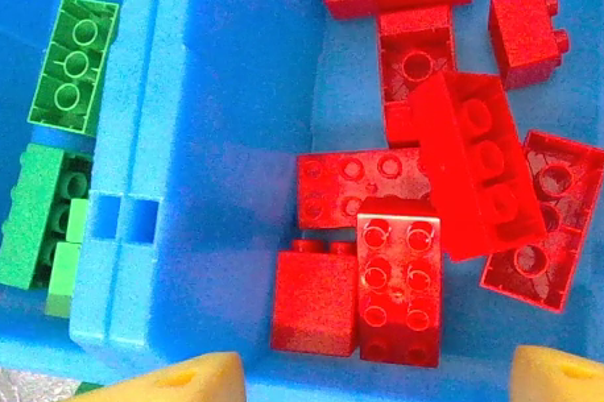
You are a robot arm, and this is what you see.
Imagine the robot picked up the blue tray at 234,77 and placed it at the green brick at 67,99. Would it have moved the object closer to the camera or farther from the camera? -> farther
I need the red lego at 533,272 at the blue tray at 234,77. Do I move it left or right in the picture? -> left
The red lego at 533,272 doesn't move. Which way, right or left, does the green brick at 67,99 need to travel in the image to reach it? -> right
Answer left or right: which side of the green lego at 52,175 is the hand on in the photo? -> right
